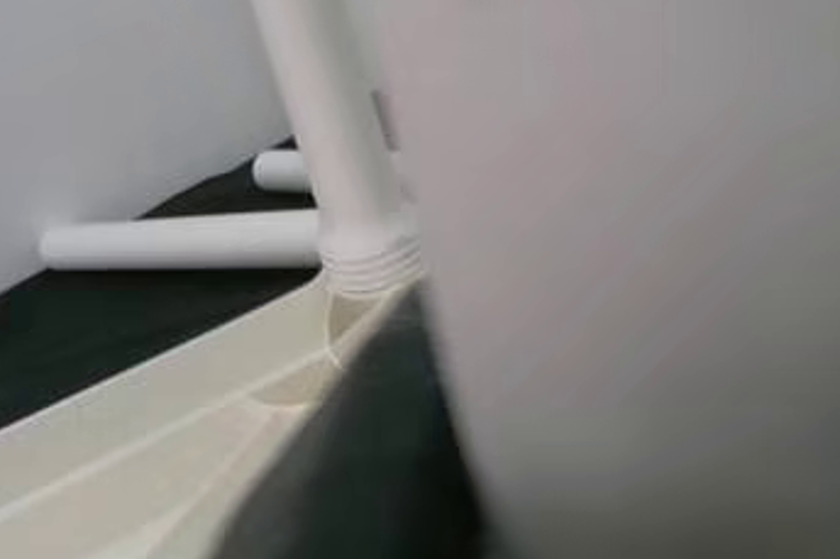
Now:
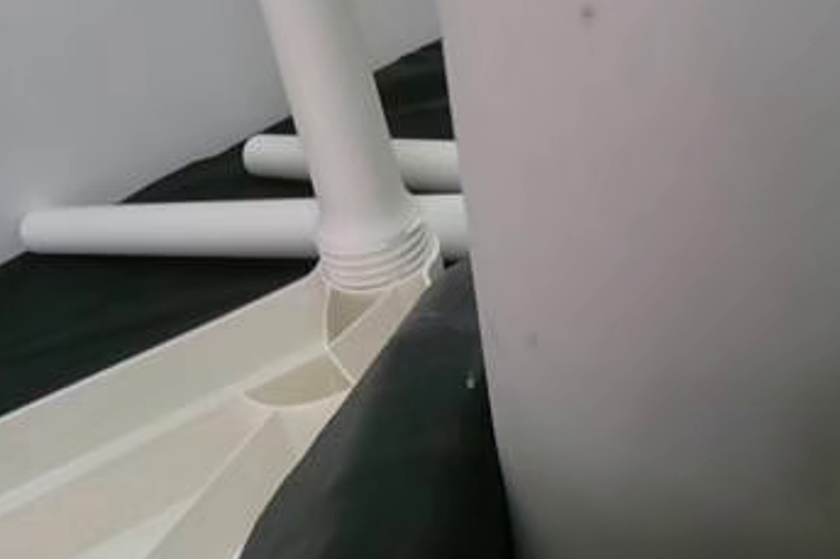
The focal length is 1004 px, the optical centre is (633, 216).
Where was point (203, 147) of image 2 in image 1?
[217, 164]
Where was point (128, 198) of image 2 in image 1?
[144, 214]
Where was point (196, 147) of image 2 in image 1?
[211, 164]
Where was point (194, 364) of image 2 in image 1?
[197, 369]
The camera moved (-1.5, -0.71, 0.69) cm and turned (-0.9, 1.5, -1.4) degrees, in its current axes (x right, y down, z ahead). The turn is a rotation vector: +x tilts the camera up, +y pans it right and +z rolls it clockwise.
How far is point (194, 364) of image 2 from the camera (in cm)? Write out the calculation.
Same point in image 1: (197, 369)
Lens distortion: small
With the camera's turn undone = (197, 369) rotated by (0.9, -1.5, 1.4) degrees = (163, 344)
Parallax in x = 163 - 194 = -31 px
Pixels from centre = 163 - 633 = -470 px
Depth = (focal length * move right - pixels from centre * move ahead) / parallax = (1004 * (-1.5) - (-470) * 0.69) / (-31) = (-1506 - (-324.3)) / (-31) = -1181.7 / (-31) = 38.1 cm
